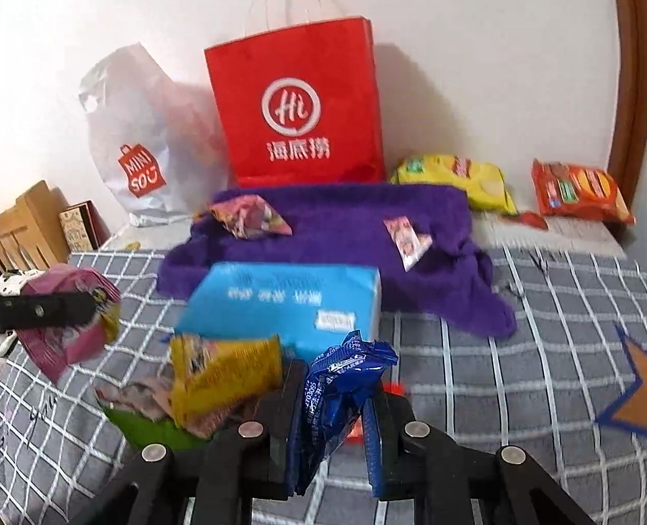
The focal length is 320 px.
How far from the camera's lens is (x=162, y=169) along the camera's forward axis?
1.463 feet

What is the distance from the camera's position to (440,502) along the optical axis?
47 millimetres

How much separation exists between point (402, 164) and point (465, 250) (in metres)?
0.22

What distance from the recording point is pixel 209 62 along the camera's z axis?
14.53 inches

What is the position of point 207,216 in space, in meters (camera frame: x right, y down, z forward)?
(-0.162, -0.067, 0.423)

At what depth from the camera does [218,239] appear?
40.8 cm

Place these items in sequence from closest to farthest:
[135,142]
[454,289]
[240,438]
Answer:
1. [240,438]
2. [454,289]
3. [135,142]

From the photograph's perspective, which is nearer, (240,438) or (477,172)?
(240,438)

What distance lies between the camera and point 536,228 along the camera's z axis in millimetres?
371

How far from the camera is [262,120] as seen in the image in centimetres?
42.1

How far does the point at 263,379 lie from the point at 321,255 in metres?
0.19

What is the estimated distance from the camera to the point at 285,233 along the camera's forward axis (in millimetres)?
409

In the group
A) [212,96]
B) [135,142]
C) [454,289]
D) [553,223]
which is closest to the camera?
[454,289]

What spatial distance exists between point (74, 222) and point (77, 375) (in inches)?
27.66

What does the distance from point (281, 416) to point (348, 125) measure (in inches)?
15.39

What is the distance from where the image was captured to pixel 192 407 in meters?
0.18

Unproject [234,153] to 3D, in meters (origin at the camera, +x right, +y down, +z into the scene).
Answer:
(-0.139, -0.172, 0.464)

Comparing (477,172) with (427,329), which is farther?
(477,172)

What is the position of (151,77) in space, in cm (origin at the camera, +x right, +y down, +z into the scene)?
(-26.3, -28.9, 37.5)

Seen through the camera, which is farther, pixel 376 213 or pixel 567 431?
pixel 376 213

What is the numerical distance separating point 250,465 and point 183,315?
0.20 m

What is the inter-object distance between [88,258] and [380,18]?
610 mm

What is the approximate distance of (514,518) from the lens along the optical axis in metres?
0.04
